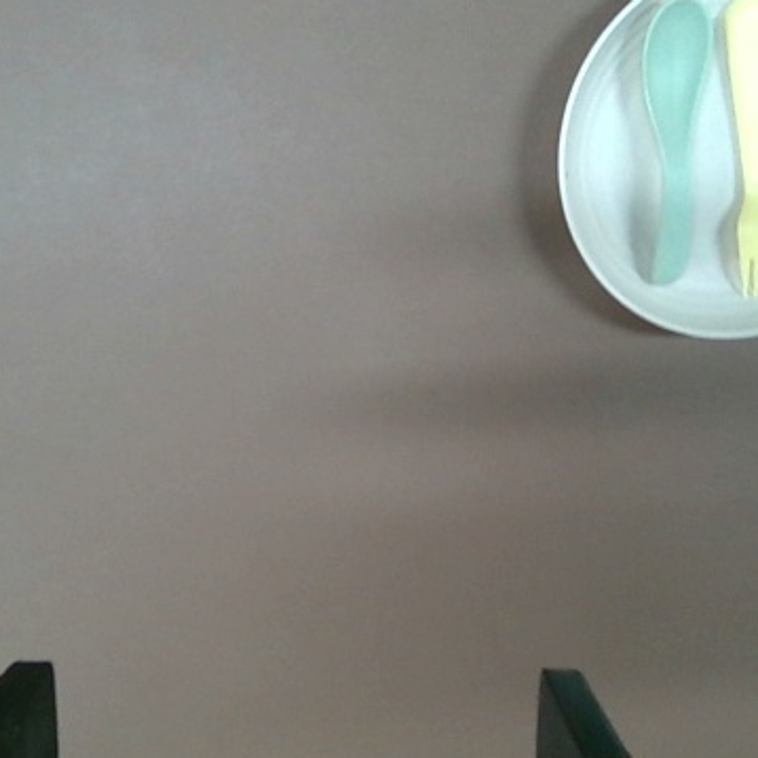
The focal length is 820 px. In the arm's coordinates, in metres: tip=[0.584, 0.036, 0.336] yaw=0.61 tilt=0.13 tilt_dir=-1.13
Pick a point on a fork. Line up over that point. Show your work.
Fork: at (746, 15)
Spot straight below the gripper: (346, 388)
Gap right in the picture: about 0.218 m
Gap up in the picture: about 0.202 m
Picture right, in the arm's axes = (cos(yaw), sin(yaw)) = (cos(0.61), sin(0.61)) = (0.820, 0.573)
Picture up, in the arm's axes = (-sin(yaw), cos(yaw)) = (-0.573, 0.820)
Move = gap right * picture right + gap up * picture up = 0.218 * (0.820, 0.573) + 0.202 * (-0.573, 0.820) = (0.063, 0.291) m
Goal = tip + move = (0.584, 0.036) + (0.063, 0.291) = (0.647, 0.327) m
Length of the move = sqrt(0.063^2 + 0.291^2) = 0.298 m
Lined up to begin with (within 0.02 m)? 0.298 >= 0.02, so no
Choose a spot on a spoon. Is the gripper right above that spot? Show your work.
Spoon: at (678, 32)
Spot straight below the gripper: (346, 388)
Gap right in the picture: about 0.180 m
Gap up in the picture: about 0.193 m
Picture right, in the arm's axes = (cos(yaw), sin(yaw)) = (cos(0.61), sin(0.61)) = (0.820, 0.573)
Picture up, in the arm's axes = (-sin(yaw), cos(yaw)) = (-0.573, 0.820)
Move = gap right * picture right + gap up * picture up = 0.180 * (0.820, 0.573) + 0.193 * (-0.573, 0.820) = (0.037, 0.261) m
Goal = tip + move = (0.584, 0.036) + (0.037, 0.261) = (0.621, 0.297) m
Length of the move = sqrt(0.037^2 + 0.261^2) = 0.264 m
Lined up (within 0.02 m)? 0.264 >= 0.02, so no
